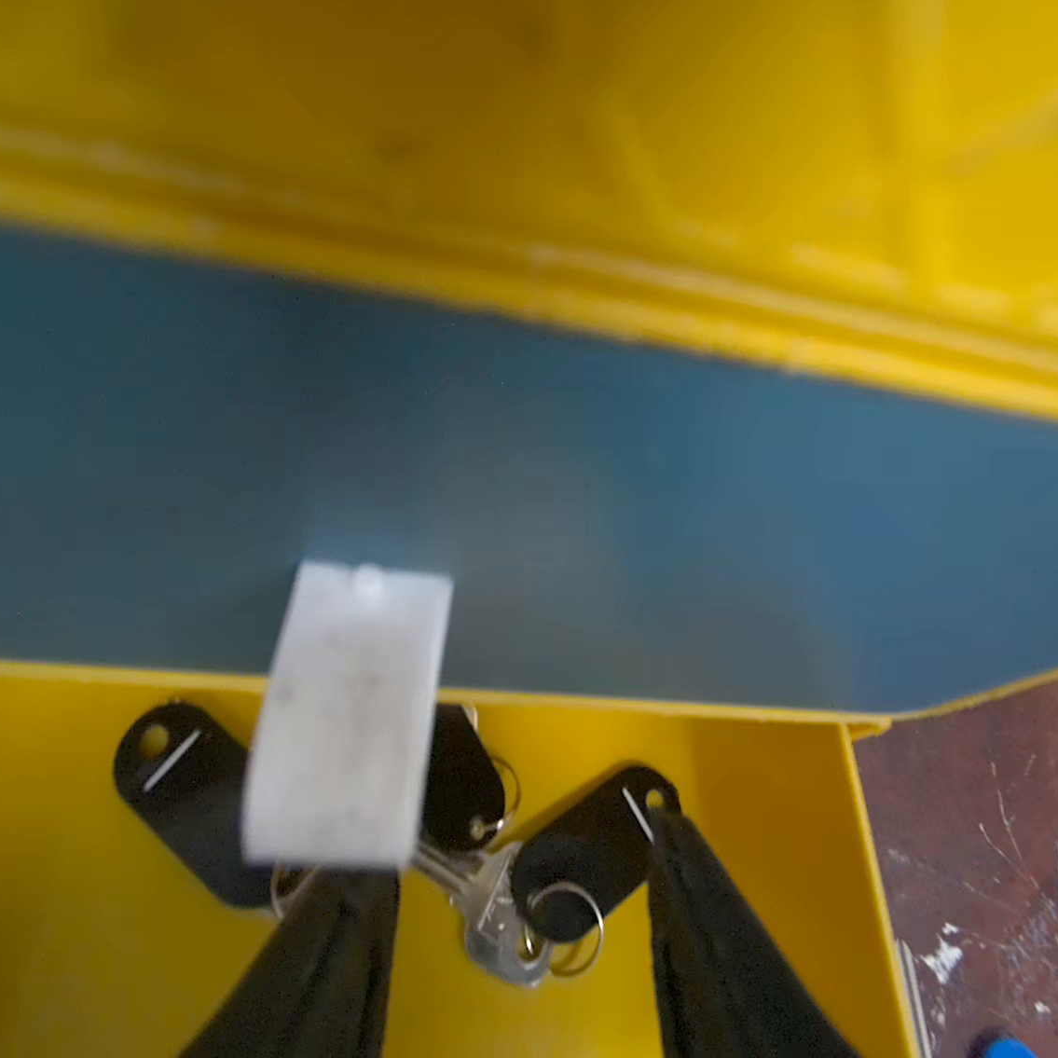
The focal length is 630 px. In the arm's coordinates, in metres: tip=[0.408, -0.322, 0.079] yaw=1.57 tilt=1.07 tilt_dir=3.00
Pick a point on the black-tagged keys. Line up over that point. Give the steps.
Black-tagged keys: at (582, 850)
Where the gripper would land: (454, 880)
Error right in the image ≈ 0.032 m
Error up in the image ≈ 0.006 m
Image right, in the arm's axes = (cos(yaw), sin(yaw)) = (cos(1.57), sin(1.57)) = (0.001, 1.000)
Image up, in the arm's axes = (-sin(yaw), cos(yaw)) = (-1.000, 0.001)
Move = error right * image right + error up * image up = 0.032 * (0.001, 1.000) + 0.006 * (-1.000, 0.001) = (-0.006, 0.032) m
Goal = tip + move = (0.408, -0.322) + (-0.006, 0.032) = (0.402, -0.290) m
Length of the move = sqrt((-0.006)^2 + 0.032^2) = 0.033 m
Lined up to begin with (within 0.02 m)? 0.033 >= 0.02, so no
